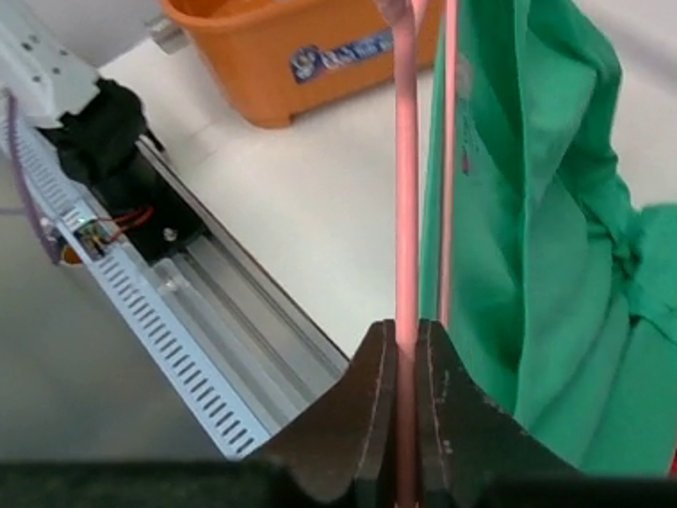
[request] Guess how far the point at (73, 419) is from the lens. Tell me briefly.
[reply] In this image, the depth of the point at (73, 419) is roughly 64.8 centimeters.
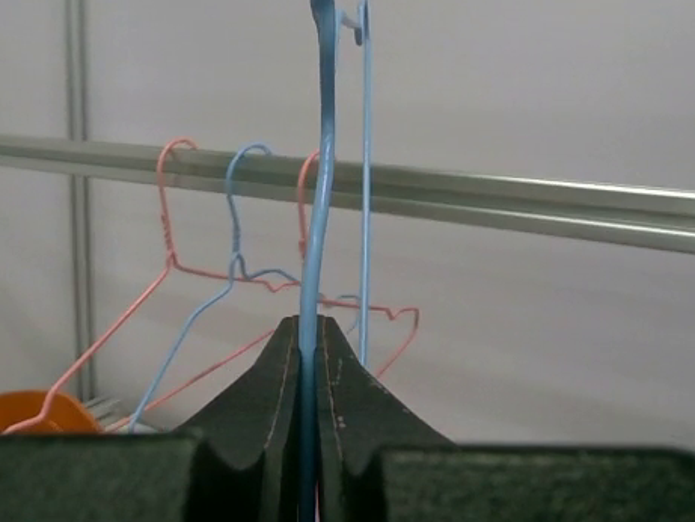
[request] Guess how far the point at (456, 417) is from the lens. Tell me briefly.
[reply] In this image, the depth of the point at (456, 417) is roughly 77.3 centimeters.
